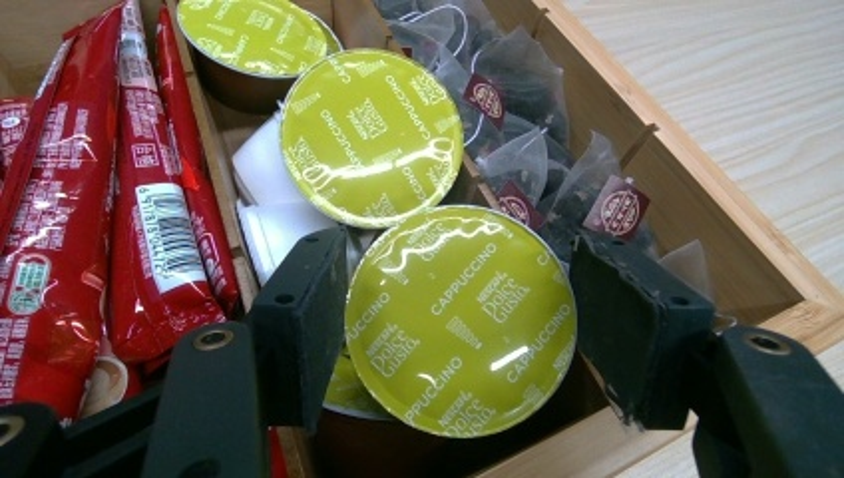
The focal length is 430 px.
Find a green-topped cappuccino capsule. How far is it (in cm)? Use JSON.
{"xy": [460, 321], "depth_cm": 8.3}
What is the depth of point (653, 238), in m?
0.15
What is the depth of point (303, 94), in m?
0.12
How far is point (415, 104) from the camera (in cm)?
12.8
